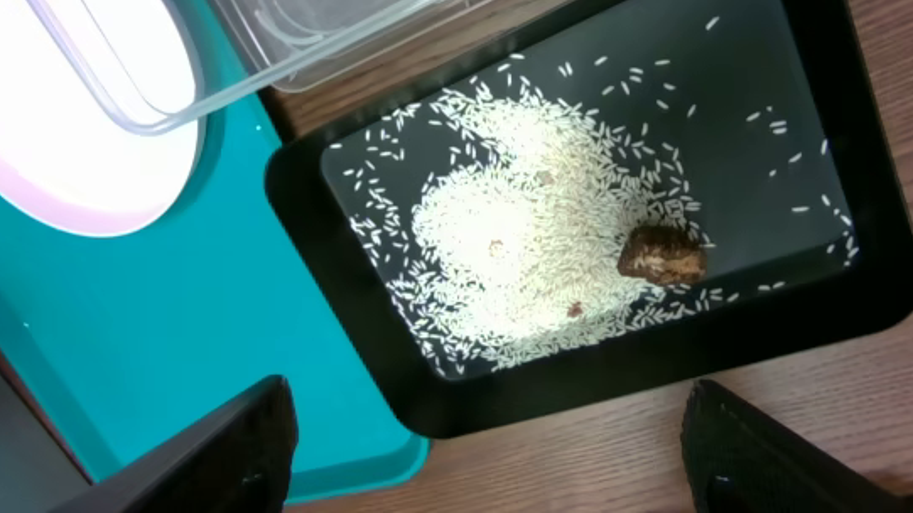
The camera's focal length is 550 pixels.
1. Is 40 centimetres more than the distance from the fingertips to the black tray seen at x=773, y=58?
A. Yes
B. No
A
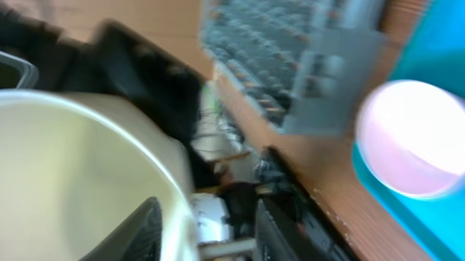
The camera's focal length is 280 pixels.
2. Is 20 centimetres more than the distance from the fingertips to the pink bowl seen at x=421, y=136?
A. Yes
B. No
B
